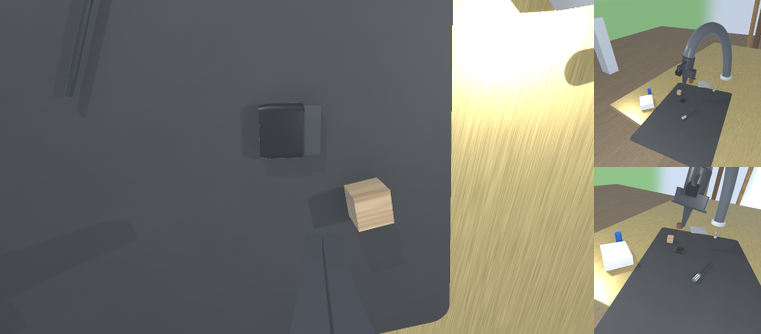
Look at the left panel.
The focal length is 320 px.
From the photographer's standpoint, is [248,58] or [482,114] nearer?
[248,58]

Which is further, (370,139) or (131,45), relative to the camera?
(370,139)

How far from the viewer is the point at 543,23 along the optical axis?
0.22 meters

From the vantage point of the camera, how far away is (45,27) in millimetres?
185

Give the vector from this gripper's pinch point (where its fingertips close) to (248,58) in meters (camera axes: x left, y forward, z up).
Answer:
(0.041, 0.056, 0.103)

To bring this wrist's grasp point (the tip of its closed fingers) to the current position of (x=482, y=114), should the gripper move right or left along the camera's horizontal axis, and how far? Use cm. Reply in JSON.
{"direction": "right", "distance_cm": 12.4}

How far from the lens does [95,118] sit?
20.3 centimetres

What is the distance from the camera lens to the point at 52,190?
0.21m

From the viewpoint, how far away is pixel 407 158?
0.24 m

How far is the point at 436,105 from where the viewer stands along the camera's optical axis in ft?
0.75

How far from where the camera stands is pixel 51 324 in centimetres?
24.4

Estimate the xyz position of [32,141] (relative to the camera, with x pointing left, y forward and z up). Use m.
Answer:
(0.165, 0.203, 0.016)

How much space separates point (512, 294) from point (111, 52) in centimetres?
37.1

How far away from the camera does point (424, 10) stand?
20.8cm

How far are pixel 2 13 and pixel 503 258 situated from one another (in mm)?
393

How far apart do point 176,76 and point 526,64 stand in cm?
23.9

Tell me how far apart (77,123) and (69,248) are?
3.60 inches

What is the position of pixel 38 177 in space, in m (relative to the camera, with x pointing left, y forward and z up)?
(0.167, 0.210, -0.007)

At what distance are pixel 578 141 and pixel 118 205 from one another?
1.137 ft

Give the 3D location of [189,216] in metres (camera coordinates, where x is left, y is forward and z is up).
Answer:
(0.077, 0.231, -0.035)

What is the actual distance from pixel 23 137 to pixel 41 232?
0.217 ft

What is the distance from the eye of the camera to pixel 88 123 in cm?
20.4

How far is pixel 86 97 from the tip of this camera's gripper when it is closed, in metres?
0.17

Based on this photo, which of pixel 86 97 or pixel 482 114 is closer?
pixel 86 97
